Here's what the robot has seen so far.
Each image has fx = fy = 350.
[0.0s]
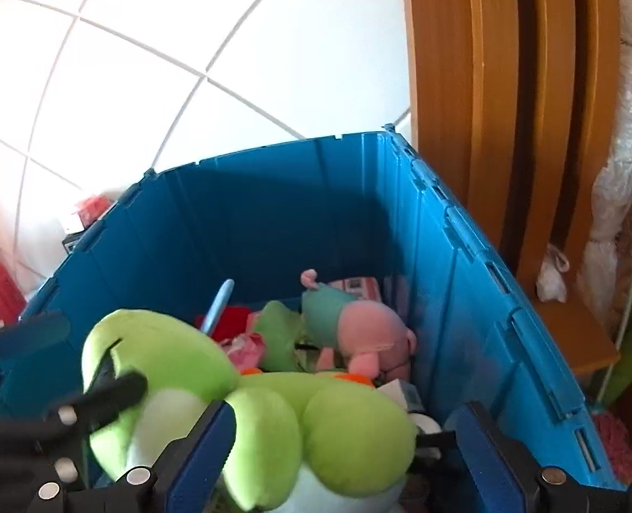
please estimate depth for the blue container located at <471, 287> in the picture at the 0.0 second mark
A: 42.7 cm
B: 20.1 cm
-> B
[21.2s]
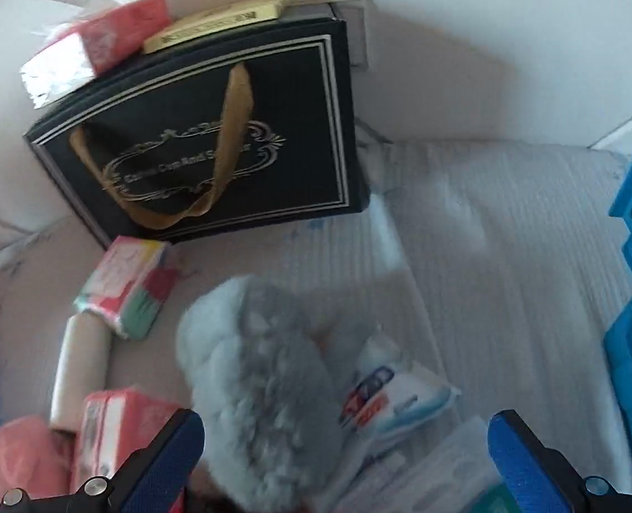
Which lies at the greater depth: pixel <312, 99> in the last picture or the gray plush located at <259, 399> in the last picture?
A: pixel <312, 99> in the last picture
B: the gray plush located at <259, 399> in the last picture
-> A
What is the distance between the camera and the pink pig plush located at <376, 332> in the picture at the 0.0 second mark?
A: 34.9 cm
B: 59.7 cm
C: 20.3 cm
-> A
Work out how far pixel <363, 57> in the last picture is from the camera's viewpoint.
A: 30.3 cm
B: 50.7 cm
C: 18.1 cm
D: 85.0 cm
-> A
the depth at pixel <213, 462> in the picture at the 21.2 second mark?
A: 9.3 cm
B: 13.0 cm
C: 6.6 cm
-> B
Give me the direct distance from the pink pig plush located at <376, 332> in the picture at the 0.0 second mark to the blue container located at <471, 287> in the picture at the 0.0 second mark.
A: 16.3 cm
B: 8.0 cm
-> A
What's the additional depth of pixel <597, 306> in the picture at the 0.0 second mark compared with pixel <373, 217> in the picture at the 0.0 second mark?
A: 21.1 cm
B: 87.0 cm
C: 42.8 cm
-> A
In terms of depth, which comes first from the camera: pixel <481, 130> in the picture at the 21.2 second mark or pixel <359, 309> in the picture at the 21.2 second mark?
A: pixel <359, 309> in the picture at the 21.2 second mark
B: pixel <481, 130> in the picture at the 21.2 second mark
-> A
